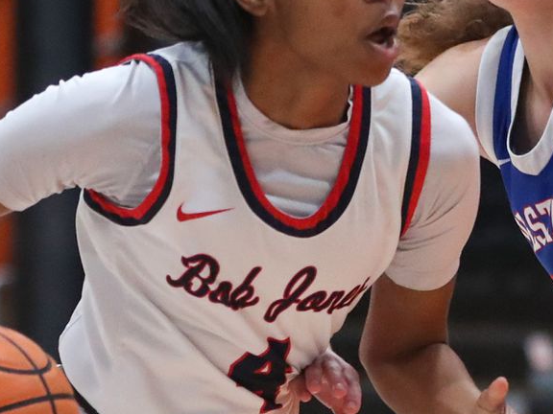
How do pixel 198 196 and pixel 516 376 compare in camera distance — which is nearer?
pixel 198 196

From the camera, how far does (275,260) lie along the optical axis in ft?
14.9

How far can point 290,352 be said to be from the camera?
4.72m

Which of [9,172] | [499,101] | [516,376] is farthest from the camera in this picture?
[516,376]

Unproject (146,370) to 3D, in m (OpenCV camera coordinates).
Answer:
(-0.18, 0.23, 4.62)

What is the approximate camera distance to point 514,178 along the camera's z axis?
5165 mm

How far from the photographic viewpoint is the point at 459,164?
4.77m

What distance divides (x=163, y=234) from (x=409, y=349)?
705mm

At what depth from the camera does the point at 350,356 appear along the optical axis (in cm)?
1633

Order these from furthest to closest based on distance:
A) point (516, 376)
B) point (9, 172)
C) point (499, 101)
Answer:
point (516, 376), point (499, 101), point (9, 172)

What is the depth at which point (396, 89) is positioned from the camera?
4.76 metres

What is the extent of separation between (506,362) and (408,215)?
36.7 feet

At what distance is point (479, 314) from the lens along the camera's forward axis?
1684 centimetres

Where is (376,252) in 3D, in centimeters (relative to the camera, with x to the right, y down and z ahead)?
(14, 6, 471)

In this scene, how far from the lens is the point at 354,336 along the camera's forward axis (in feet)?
53.6

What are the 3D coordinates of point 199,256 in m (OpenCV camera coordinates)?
(-0.11, 0.07, 4.52)

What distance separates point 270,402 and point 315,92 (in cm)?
46

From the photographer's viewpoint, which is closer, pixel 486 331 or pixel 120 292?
pixel 120 292

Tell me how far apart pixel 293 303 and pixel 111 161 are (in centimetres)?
35

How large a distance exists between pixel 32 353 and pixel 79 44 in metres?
11.1

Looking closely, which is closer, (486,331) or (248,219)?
(248,219)

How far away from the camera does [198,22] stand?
15.1 feet

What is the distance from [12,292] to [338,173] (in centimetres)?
1250
